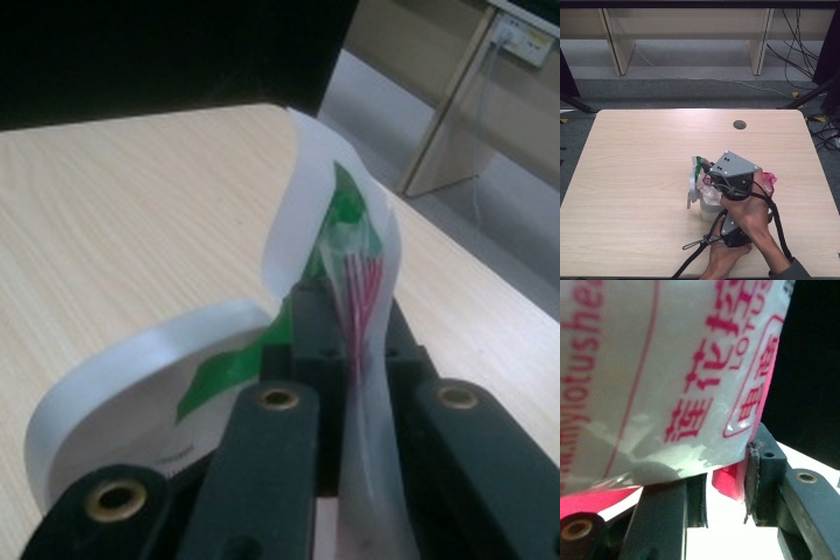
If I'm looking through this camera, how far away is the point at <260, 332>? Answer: 112 mm
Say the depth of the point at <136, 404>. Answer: 115 mm
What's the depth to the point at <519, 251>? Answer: 1932 mm
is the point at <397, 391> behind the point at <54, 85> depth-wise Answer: no
